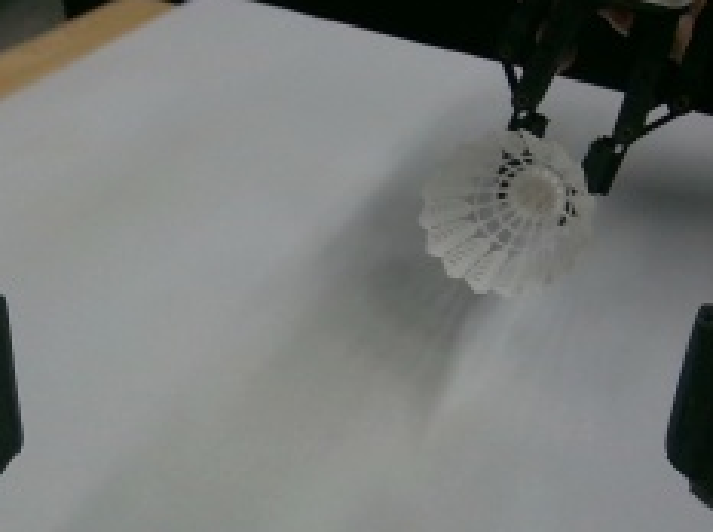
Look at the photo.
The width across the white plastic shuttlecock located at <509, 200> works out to 7 cm.
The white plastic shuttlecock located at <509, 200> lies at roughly 28 cm from the camera.
